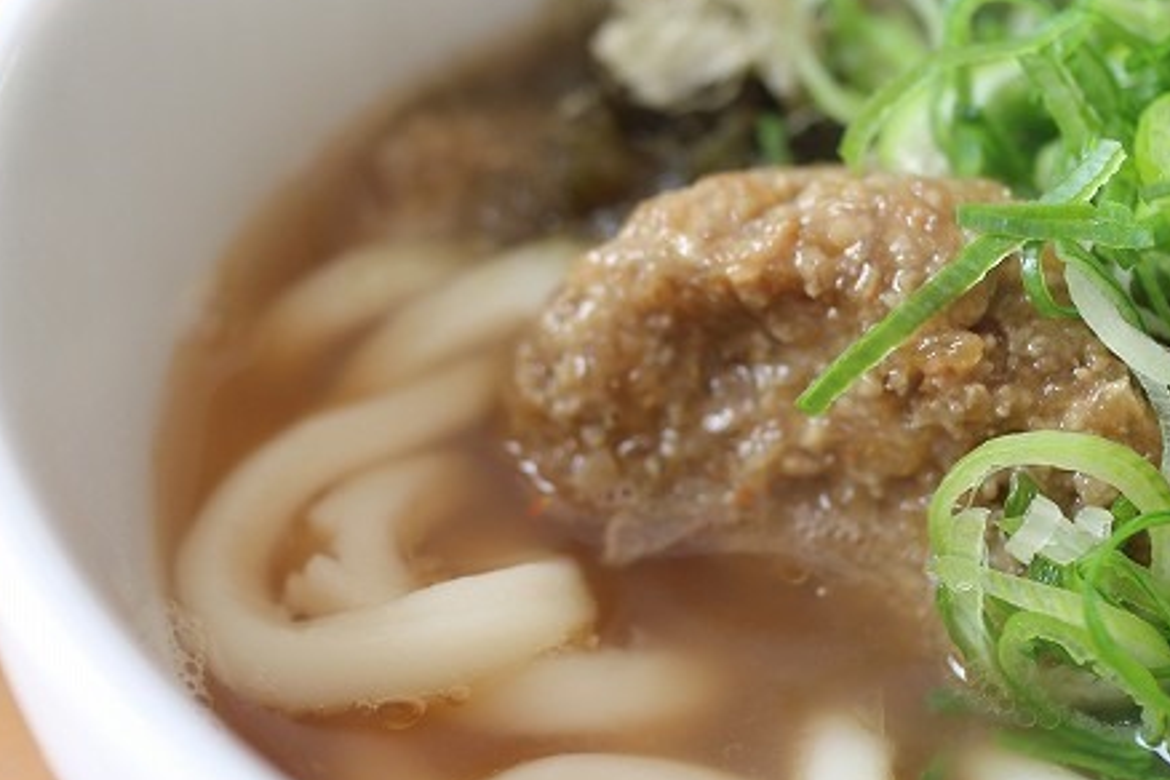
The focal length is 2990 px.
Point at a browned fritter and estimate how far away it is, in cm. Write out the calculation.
Position in the image: (743, 353)
Opposite edges: (508, 396), (1107, 353)
Size in pixels = sqrt((1107 - 508)^2 + (396 - 353)^2) = 601 px
Physical size: about 4.6 cm
Depth = focal length * physical size / size in pixels = 2990 * 4.6 / 601 = 22.9 cm
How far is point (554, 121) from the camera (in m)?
0.269
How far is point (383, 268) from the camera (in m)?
0.257
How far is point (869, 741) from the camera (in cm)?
21.9
